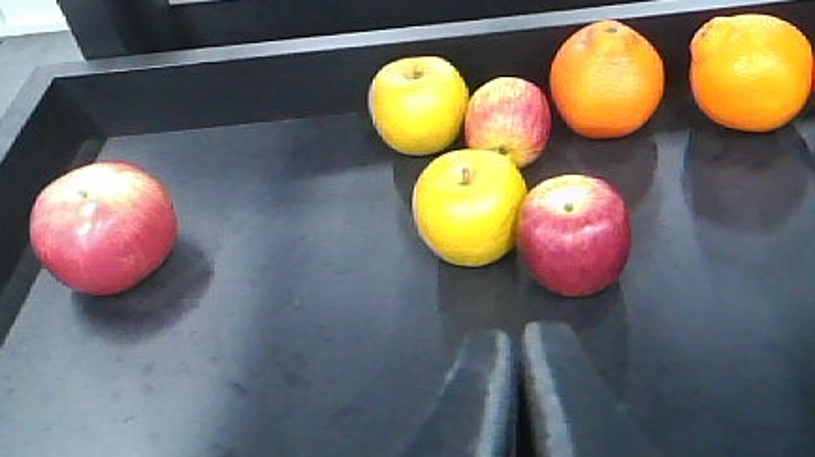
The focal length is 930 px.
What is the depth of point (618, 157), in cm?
73.9
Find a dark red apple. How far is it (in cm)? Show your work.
Pixel: (104, 220)
Edge pixels: (69, 173), (141, 281)
Span in pixels = sqrt((141 - 69)^2 + (281 - 173)^2) = 130 px
True span: about 9.0 cm
Depth = focal length * true span / span in pixels = 930 * 9.0 / 130 = 64.4 cm
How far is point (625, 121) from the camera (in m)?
0.727
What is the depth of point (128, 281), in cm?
65.2
